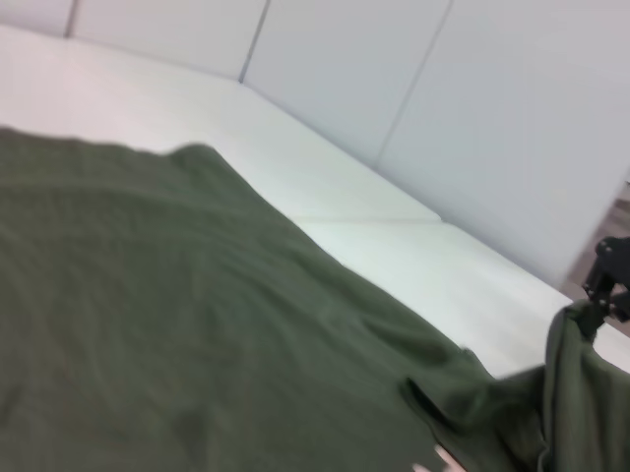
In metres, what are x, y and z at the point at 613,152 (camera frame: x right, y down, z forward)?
(0.449, -0.128, 0.891)

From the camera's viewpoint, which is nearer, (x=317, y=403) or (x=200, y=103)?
(x=317, y=403)

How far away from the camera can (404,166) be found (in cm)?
111.0

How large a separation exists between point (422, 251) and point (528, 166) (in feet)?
0.93

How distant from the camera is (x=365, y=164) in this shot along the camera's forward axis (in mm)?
1160

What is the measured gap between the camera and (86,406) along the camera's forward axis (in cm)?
32.2

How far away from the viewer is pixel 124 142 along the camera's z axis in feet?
2.34

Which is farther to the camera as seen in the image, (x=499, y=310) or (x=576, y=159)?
(x=576, y=159)

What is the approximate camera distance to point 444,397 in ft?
1.48

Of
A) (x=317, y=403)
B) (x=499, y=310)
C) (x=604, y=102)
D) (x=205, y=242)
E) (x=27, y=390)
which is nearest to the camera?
(x=27, y=390)

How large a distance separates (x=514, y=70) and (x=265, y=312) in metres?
0.69

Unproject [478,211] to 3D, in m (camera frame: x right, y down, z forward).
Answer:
(0.290, -0.048, 1.025)

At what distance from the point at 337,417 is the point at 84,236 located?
0.807 ft

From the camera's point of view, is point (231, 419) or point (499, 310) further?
point (499, 310)

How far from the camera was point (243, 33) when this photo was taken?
1.27m

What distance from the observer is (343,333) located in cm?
51.2

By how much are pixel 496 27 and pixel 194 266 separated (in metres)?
0.73

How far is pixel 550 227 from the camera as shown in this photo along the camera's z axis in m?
0.95

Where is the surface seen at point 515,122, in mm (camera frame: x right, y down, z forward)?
(335, -191, 979)

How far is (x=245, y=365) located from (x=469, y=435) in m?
0.17

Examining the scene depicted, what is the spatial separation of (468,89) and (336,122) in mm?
277

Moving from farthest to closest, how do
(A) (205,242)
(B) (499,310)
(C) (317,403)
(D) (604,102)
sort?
(D) (604,102), (B) (499,310), (A) (205,242), (C) (317,403)

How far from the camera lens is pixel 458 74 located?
103.7 cm
